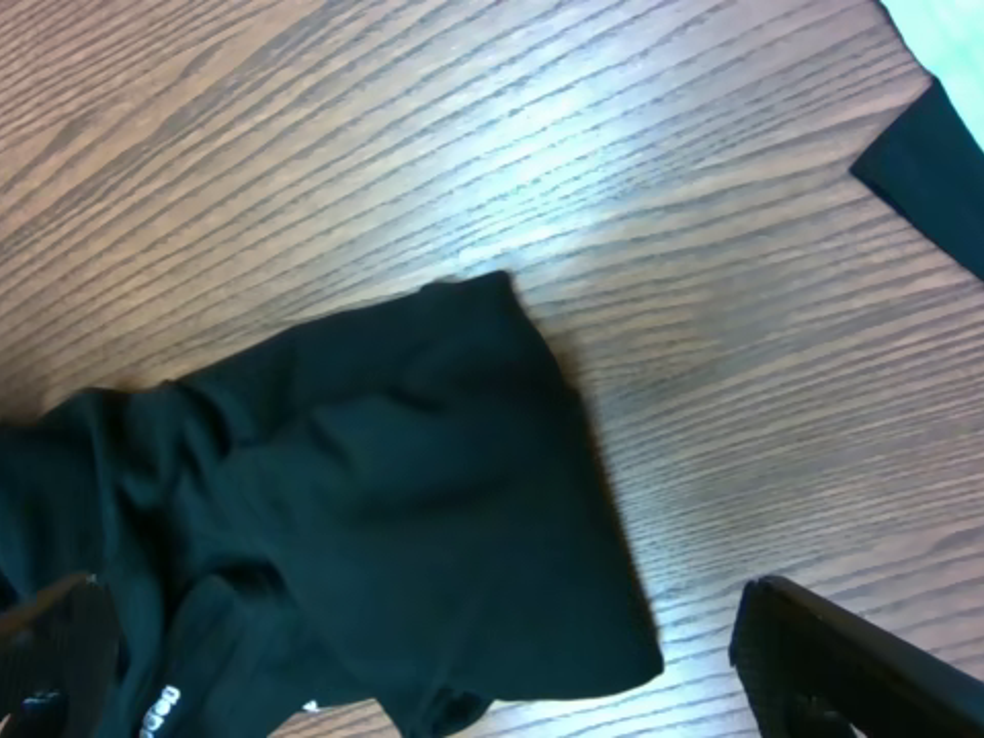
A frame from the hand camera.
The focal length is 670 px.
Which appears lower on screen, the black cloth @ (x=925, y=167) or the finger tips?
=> In the photo, the finger tips appear lower than the black cloth @ (x=925, y=167).
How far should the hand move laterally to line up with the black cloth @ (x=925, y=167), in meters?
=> From here, 0.173m to the right.
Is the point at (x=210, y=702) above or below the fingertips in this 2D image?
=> In the 2D image, the point at (x=210, y=702) is below the fingertips.
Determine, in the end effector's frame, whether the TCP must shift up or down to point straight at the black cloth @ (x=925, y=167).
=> Shift up.
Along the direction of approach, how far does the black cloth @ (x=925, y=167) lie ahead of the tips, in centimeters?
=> 16.7cm.
